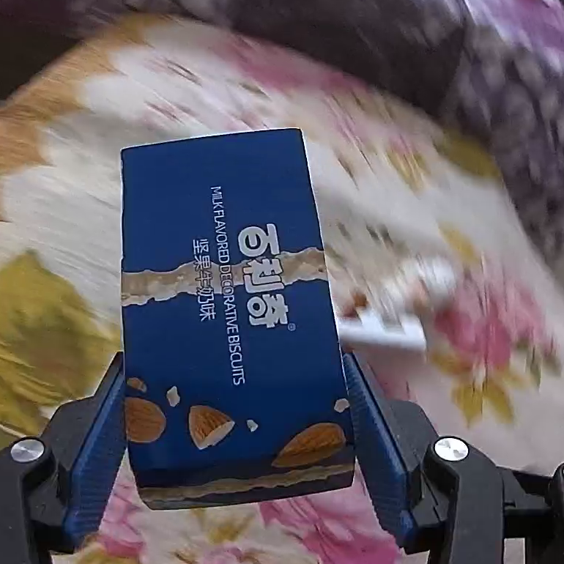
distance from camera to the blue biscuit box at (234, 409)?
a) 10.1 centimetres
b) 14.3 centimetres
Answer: a
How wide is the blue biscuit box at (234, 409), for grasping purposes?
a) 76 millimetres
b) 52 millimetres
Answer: b
